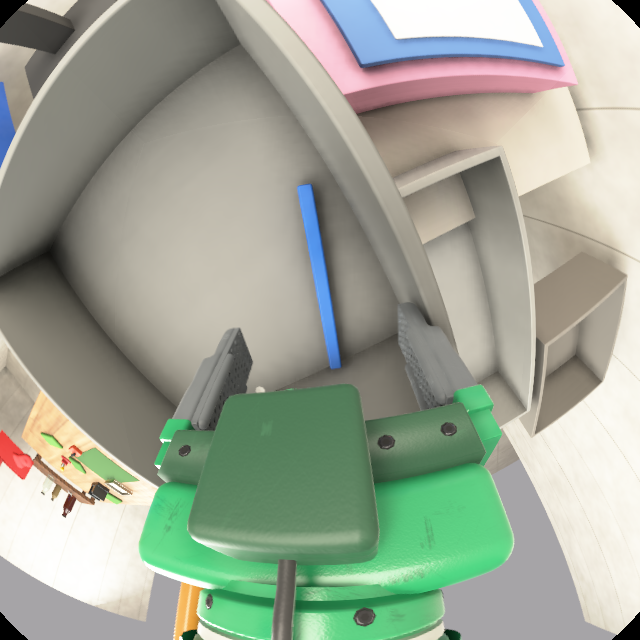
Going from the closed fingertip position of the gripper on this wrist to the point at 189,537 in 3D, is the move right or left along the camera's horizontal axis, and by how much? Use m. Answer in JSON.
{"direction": "left", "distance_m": 0.032}

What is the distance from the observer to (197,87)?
14.1 centimetres

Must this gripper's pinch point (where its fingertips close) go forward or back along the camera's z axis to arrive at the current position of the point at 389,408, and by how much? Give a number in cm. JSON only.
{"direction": "forward", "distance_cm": 3.8}

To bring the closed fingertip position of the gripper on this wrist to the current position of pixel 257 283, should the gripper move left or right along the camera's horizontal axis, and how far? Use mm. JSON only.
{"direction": "left", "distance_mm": 58}

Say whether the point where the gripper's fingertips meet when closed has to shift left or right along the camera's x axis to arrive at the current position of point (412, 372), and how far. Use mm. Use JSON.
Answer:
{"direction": "right", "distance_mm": 47}

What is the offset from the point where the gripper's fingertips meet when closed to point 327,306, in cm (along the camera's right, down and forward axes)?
(0.6, -2.1, 7.4)

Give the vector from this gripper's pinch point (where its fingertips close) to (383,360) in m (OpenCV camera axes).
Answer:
(0.061, 0.030, 0.087)

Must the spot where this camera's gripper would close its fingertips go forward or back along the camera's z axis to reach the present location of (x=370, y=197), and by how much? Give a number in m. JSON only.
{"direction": "back", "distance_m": 0.055}

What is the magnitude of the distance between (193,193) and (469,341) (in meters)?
0.500

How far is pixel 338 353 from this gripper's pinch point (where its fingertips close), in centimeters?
10.5

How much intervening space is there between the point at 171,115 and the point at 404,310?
0.246 meters

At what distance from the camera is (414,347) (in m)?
0.113

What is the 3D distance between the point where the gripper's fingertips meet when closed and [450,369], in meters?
0.084

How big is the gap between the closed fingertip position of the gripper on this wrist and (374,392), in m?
0.094

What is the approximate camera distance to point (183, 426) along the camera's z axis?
0.286ft

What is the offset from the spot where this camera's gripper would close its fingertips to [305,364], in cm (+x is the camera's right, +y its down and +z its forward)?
(-1.6, 3.9, 12.4)

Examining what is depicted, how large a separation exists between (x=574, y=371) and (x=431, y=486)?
0.809m

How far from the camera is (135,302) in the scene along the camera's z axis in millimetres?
237

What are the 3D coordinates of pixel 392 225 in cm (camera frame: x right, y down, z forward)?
(2.9, -3.8, 9.8)

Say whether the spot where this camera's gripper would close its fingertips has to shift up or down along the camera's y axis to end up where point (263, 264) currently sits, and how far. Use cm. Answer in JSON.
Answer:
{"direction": "up", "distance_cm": 5.9}
